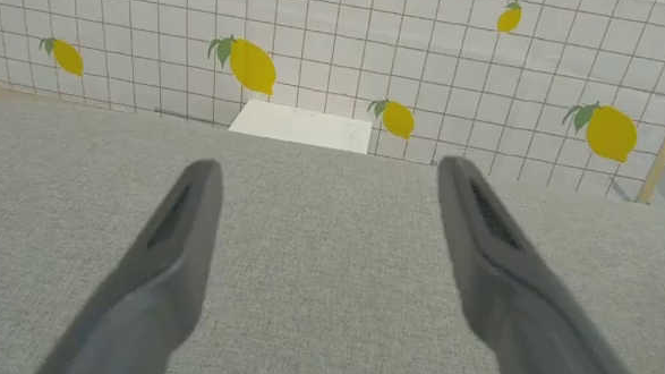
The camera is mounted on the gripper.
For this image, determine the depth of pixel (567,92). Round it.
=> Its depth is about 0.89 meters.
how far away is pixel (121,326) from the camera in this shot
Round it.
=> I'd say 0.08 meters.
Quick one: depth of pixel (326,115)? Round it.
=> 0.97 meters.
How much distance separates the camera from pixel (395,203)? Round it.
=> 0.37 meters, roughly.
